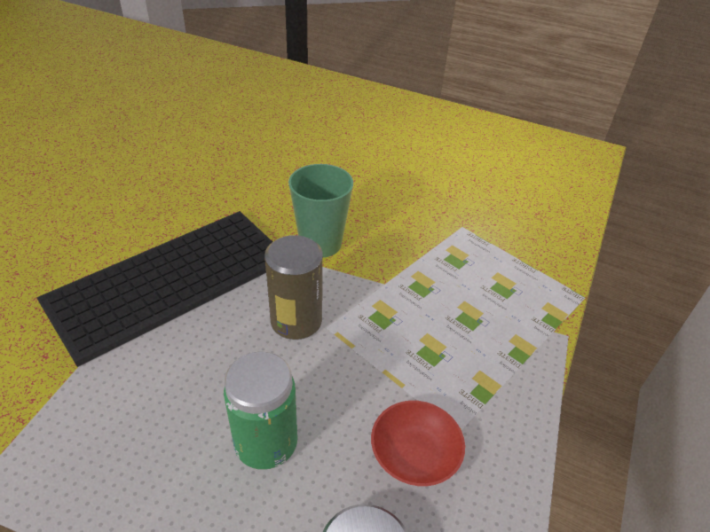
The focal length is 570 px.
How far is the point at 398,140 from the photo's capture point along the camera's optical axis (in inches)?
42.26

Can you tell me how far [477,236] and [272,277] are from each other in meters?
0.369

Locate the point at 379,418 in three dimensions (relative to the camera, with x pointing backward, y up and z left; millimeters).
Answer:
(-611, -163, -26)

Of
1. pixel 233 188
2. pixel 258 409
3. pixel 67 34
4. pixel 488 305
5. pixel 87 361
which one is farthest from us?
pixel 67 34

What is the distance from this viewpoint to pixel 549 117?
194.9 cm

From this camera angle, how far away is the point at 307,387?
0.663 m

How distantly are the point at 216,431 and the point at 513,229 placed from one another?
541 mm

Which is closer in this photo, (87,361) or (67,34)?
(87,361)

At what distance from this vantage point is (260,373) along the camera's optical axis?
0.532 meters

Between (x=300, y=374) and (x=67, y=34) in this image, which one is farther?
(x=67, y=34)

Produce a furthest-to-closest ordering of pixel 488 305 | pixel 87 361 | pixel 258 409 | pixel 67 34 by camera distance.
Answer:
1. pixel 67 34
2. pixel 488 305
3. pixel 87 361
4. pixel 258 409

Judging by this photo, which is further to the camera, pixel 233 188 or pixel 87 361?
pixel 233 188

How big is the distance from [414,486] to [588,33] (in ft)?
5.320

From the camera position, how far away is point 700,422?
0.980 metres

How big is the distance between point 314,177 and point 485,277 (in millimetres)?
281

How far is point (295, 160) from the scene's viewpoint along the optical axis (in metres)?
1.008

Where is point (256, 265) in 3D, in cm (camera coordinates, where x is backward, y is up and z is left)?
(-78.8, 0.1, 13.5)

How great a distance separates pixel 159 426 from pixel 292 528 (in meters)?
0.185

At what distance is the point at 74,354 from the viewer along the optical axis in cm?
66.6

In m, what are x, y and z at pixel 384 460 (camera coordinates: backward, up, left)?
(-0.588, -0.201, -0.031)

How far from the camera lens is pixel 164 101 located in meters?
1.141

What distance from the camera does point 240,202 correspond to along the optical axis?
35.96 inches

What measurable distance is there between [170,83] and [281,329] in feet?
2.426
